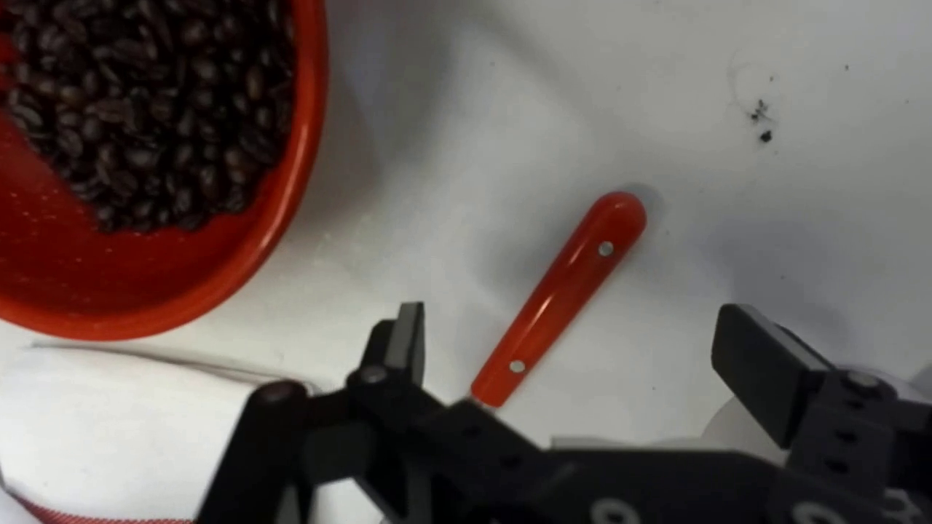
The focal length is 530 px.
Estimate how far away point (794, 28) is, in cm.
15.2
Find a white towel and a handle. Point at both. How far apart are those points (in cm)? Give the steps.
White towel: pixel (124, 430), depth ≈ 22.9 cm
Handle: pixel (560, 298), depth ≈ 18.1 cm
Gap across the image ≈ 18.7 cm
Depth gap = 22.9 - 18.1 = 4.8 cm
Distance = sqrt(gap across the image^2 + depth gap^2) = sqrt(18.7^2 + 4.8^2) = 19.3 cm
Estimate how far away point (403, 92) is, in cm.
17.4
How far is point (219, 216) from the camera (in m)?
0.189
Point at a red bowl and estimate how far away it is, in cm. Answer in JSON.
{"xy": [290, 196], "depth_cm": 13.7}
